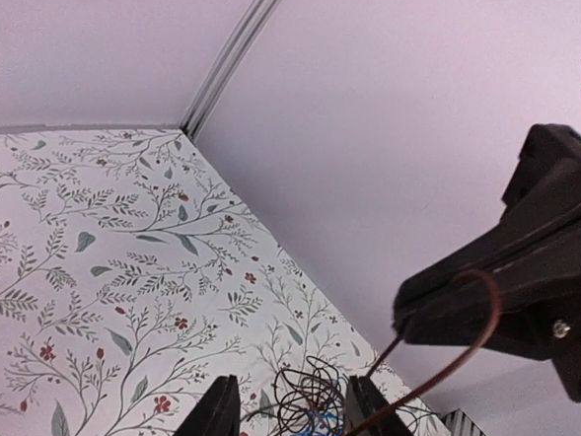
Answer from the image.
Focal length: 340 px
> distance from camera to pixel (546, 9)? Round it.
12in.
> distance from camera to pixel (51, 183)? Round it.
13in.
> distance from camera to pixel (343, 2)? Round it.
18in.
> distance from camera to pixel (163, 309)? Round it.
12in.
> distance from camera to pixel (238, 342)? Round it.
13in.
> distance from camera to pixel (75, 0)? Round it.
12in.
